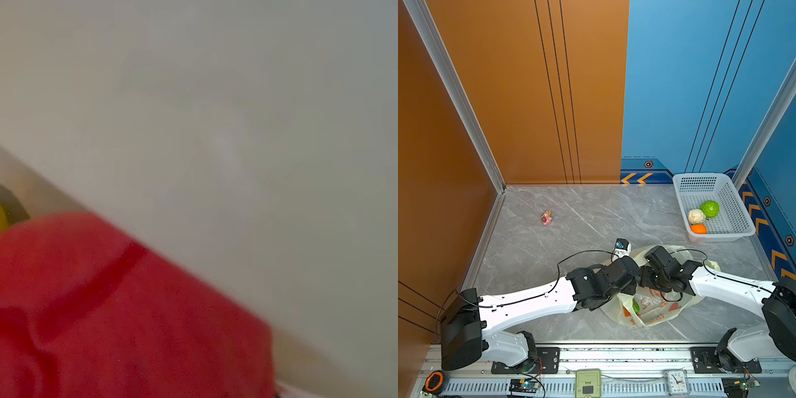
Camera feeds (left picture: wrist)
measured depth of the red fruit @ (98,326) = 74 millimetres
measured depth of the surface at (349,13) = 108 millimetres
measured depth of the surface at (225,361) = 79 millimetres
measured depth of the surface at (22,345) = 70 millimetres
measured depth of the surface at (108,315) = 76 millimetres
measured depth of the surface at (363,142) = 113 millimetres
